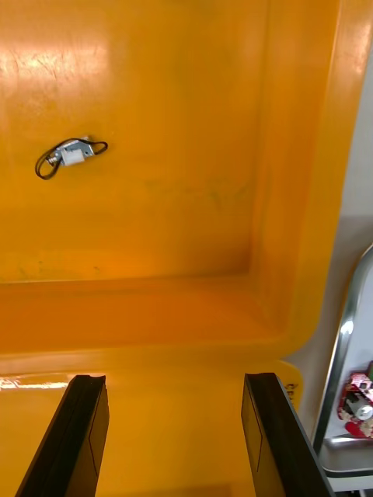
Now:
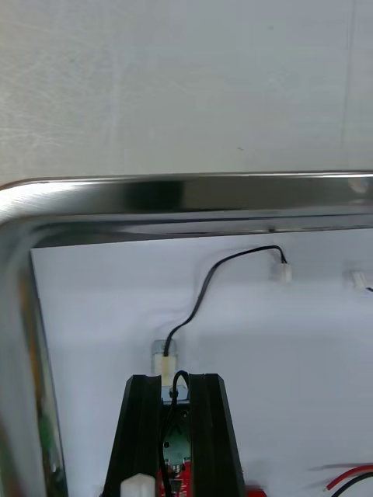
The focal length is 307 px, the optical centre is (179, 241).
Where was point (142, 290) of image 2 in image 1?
out of view
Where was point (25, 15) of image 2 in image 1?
out of view
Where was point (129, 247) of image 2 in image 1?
out of view
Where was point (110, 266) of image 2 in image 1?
out of view
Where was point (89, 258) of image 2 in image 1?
out of view
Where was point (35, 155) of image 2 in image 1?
out of view
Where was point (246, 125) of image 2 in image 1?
out of view
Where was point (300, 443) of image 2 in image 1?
out of view
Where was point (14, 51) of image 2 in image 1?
out of view
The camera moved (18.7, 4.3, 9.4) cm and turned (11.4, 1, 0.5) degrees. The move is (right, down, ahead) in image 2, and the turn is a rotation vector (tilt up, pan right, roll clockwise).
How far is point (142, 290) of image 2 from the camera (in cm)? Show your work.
Match in image 1: out of view, so can't triangulate
Depth by eye ≈ 13.1 cm
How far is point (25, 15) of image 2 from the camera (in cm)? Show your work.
Match in image 1: out of view, so can't triangulate
Depth by eye ≈ 10.9 cm
